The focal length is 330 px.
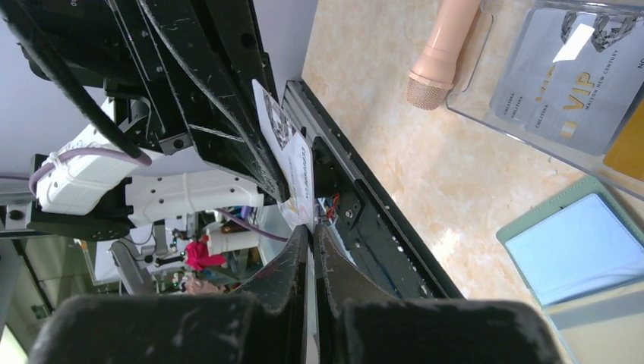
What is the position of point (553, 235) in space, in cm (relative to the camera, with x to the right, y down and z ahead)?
(19.9, 4.4, 28.0)

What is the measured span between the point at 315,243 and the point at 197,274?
346.3 centimetres

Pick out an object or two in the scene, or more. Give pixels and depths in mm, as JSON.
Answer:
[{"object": "card", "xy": [291, 151], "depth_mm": 132}]

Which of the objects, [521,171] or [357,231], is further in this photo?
[357,231]

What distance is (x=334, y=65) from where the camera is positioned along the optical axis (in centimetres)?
59.2

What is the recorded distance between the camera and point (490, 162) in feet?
1.084

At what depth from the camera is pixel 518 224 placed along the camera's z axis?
309 millimetres

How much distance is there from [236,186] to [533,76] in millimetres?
401

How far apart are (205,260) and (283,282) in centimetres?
304.2

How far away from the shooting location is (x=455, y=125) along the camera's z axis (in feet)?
1.203

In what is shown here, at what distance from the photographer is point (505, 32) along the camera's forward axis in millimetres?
306

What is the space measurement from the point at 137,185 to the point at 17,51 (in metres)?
0.341

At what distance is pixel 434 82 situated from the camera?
34.0 cm

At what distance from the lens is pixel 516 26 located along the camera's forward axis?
0.296 m

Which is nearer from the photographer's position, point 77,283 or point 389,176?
point 389,176

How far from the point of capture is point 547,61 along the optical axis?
0.250 metres

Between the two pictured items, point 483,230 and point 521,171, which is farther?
point 483,230

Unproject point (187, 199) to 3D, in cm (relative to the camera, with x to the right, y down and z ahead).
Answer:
(-19.7, 2.3, 48.0)
